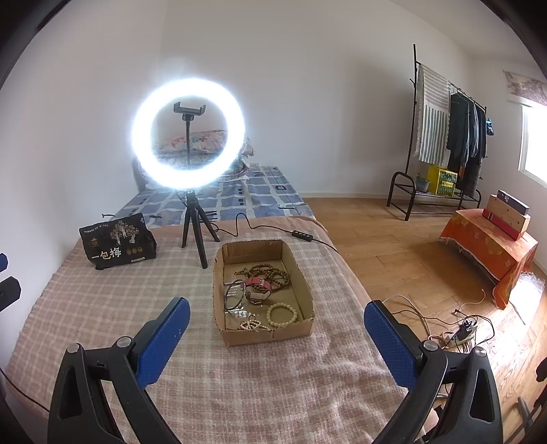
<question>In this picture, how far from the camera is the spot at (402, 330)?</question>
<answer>0.072 m.</answer>
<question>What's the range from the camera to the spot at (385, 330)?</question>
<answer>0.079 m.</answer>
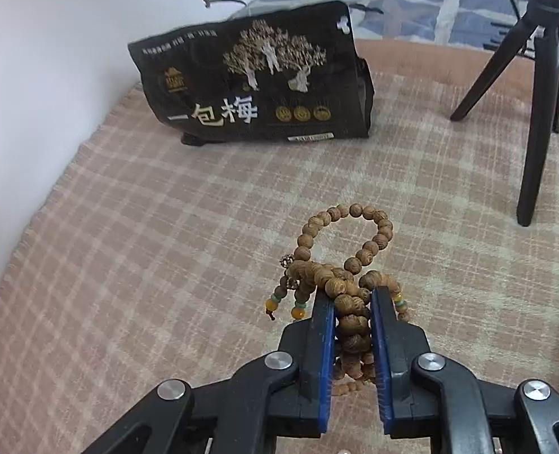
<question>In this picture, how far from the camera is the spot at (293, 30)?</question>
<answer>0.250 m.</answer>
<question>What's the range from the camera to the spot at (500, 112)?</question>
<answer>0.298 m.</answer>
